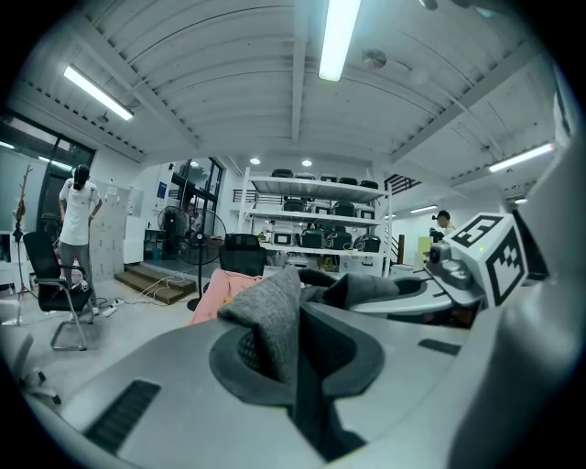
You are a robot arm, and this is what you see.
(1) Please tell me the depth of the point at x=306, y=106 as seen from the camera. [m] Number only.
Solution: 1.53
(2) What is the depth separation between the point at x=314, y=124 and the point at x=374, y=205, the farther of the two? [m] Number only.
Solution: 0.33
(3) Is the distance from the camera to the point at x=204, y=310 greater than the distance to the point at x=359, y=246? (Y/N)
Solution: N.
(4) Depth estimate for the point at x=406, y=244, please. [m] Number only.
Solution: 4.86
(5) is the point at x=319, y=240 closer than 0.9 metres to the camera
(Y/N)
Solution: N.
